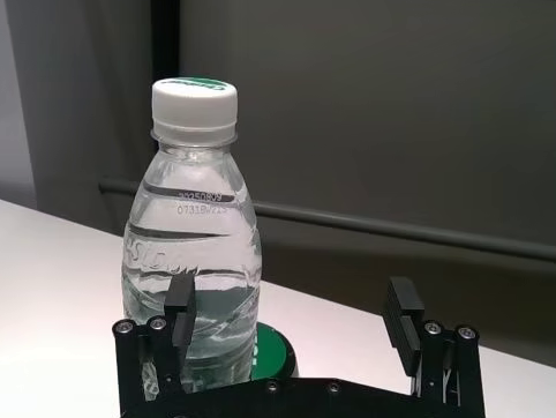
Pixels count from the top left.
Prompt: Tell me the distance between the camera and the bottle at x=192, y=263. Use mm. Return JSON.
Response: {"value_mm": 175}

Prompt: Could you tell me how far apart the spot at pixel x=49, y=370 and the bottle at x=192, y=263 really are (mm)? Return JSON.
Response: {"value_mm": 218}

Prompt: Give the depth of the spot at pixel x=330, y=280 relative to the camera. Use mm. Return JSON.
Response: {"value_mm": 926}

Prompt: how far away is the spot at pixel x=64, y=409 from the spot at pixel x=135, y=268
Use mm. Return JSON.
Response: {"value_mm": 179}

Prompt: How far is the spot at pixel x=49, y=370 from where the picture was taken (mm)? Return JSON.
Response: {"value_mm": 318}

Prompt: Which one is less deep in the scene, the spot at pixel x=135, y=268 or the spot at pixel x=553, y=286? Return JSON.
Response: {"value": "spot at pixel x=135, y=268"}

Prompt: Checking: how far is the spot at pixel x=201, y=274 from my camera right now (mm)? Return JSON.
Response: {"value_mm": 177}

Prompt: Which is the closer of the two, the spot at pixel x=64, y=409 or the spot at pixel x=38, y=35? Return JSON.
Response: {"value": "spot at pixel x=64, y=409"}

